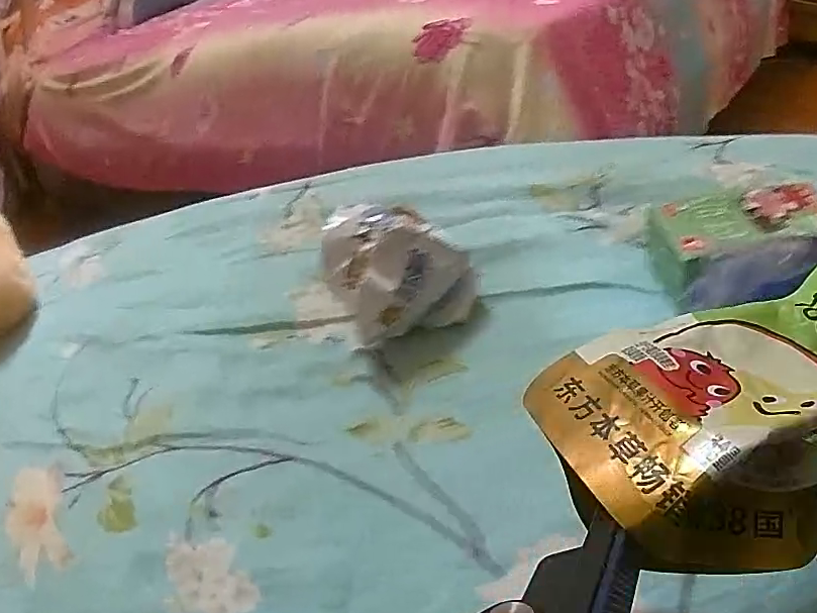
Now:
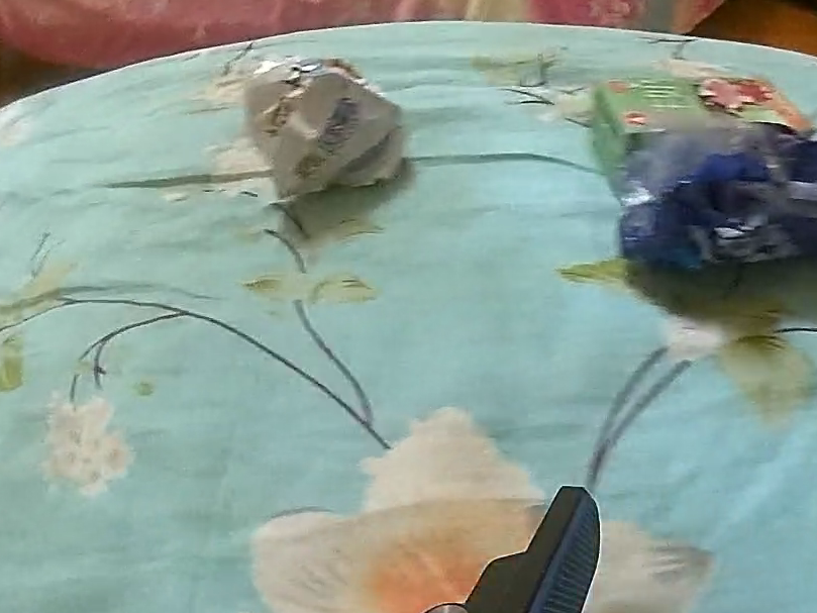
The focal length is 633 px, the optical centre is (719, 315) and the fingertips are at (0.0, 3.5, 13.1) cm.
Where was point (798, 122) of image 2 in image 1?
out of view
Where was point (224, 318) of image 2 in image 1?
[330, 462]
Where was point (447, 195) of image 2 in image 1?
[523, 331]
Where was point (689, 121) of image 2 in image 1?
[740, 243]
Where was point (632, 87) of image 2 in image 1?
[684, 209]
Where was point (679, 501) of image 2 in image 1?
[769, 599]
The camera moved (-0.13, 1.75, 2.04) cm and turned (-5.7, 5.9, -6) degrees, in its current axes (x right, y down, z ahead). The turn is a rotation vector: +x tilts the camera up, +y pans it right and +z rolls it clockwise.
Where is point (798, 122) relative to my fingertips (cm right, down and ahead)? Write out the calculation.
In image 1: out of view, so can't triangulate
Depth by eye ≈ 27.0 cm
Right of the camera ≈ 3.5 cm
Down from the camera ≈ -8.5 cm
Offset = (right, down, depth) − fingertips = (3.5, -8.5, 27.0) − (0.0, 3.5, 13.1) = (3.5, -12.0, 13.9) cm
Between the fingers? no
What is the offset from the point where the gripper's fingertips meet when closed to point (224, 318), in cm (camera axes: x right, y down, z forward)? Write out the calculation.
In image 1: (330, 462)
Lens distortion: too large to triangulate
Depth by eye ≈ 15.6 cm
Right of the camera ≈ -15.8 cm
Down from the camera ≈ 0.1 cm
Offset = (right, down, depth) − fingertips = (-15.8, 0.1, 15.6) − (0.0, 3.5, 13.1) = (-15.8, -3.4, 2.5) cm
Between the fingers? no
